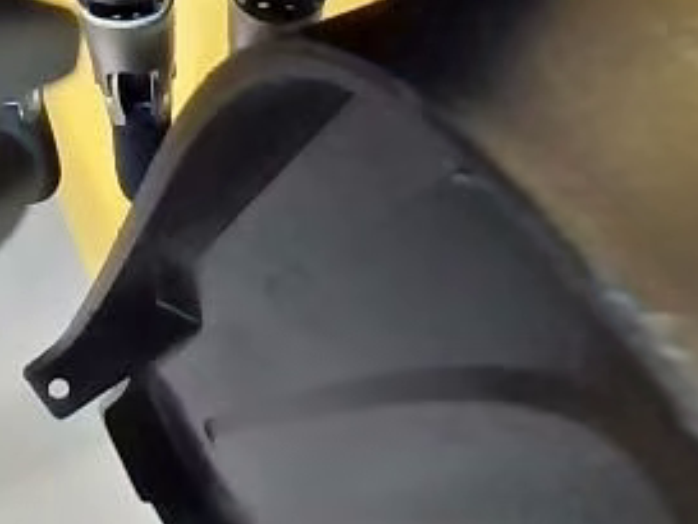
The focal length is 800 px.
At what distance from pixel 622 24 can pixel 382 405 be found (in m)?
0.121

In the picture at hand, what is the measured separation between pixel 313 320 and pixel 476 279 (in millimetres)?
49

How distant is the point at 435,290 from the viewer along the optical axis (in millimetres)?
170

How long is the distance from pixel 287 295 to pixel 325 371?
22 mm

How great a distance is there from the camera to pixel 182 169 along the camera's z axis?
137 mm

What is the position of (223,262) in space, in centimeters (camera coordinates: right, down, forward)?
(-3.2, 0.0, 20.4)

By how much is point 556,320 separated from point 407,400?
0.045m

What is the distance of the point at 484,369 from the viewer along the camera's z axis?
0.173 m

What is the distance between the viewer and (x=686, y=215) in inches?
3.06

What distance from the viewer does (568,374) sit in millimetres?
162

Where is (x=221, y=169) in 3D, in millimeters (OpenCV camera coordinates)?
(-23, -17, 146)

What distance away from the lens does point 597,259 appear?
0.070 meters

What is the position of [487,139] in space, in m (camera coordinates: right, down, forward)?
(0.012, -0.011, 0.076)

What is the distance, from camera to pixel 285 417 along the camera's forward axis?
22.3 centimetres

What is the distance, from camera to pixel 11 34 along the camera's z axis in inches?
2.14

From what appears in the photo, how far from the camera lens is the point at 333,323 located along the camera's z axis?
19.4 cm
